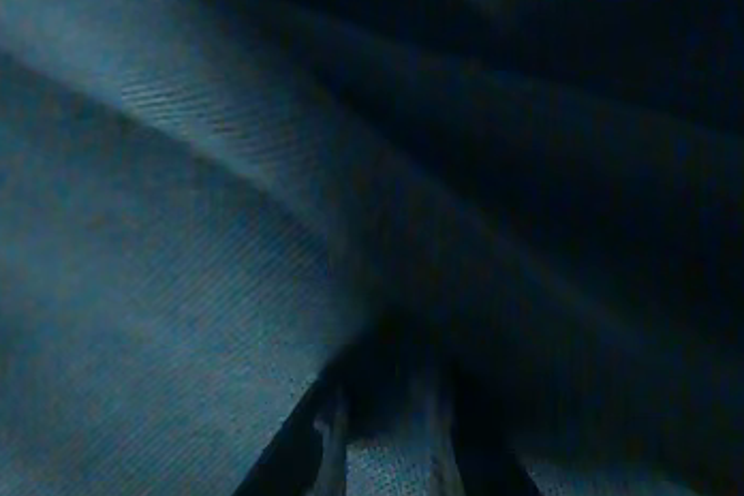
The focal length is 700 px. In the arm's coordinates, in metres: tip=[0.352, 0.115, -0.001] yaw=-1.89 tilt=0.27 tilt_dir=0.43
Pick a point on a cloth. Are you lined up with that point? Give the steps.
Cloth: pixel (574, 84)
Going straight down, the gripper lands at: (387, 433)
Gap right in the picture: about 0.022 m
Gap up in the picture: about 0.048 m
Picture right, in the arm's axes = (cos(yaw), sin(yaw)) = (cos(-1.89), sin(-1.89)) = (-0.314, -0.949)
Picture up, in the arm's axes = (-sin(yaw), cos(yaw)) = (0.949, -0.314)
Move = gap right * picture right + gap up * picture up = 0.022 * (-0.314, -0.949) + 0.048 * (0.949, -0.314) = (0.039, -0.036) m
New position = tip + move = (0.352, 0.115) + (0.039, -0.036) = (0.391, 0.079) m
Length of the move = sqrt(0.039^2 + (-0.036)^2) = 0.053 m
Lined up (within 0.02 m)? 0.053 >= 0.02, so no
